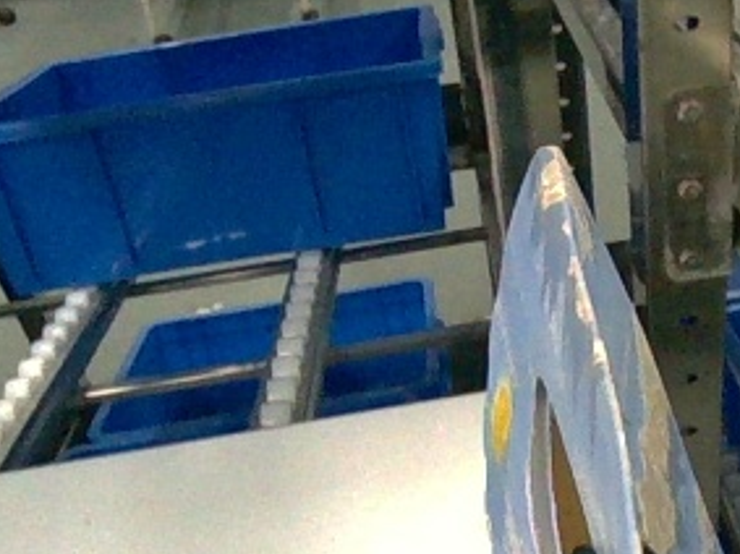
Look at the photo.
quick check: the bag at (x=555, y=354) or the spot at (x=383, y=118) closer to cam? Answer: The bag at (x=555, y=354).
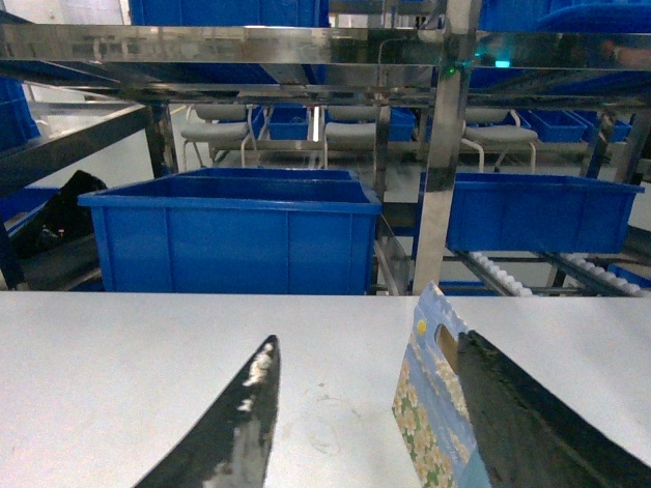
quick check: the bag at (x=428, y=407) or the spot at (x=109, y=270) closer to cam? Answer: The bag at (x=428, y=407).
